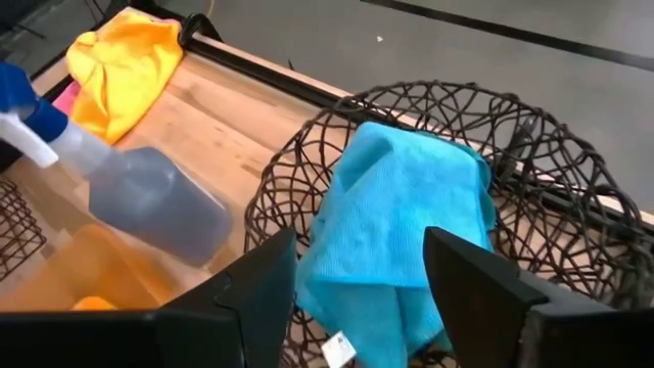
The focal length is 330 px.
Tell the distance of the fingers tips to the spray bottle @ (146, 198). Report lengths in m. Reply in plain English.
I'd put it at 0.289 m.
how much do we shift the wrist sideways to center the fingers on the blue towel @ (412, 179)
Report lengths in m. Reply in plain English.
Maybe 0.056 m to the right.
From this vantage point, how far off is the blue towel @ (412, 179) in m? Reply in plain English.
Around 0.283 m.
